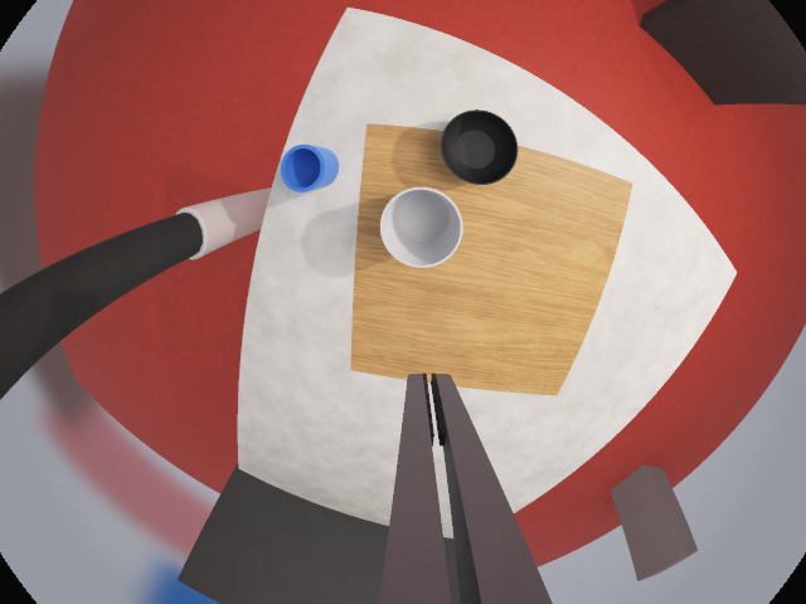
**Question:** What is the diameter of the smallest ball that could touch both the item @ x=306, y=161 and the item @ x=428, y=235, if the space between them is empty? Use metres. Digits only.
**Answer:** 0.084

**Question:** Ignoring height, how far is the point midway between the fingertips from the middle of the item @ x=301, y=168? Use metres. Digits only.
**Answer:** 0.169

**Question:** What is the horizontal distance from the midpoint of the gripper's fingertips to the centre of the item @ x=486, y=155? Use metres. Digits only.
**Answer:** 0.109

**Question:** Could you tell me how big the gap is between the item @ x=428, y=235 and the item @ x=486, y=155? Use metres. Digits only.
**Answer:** 0.025

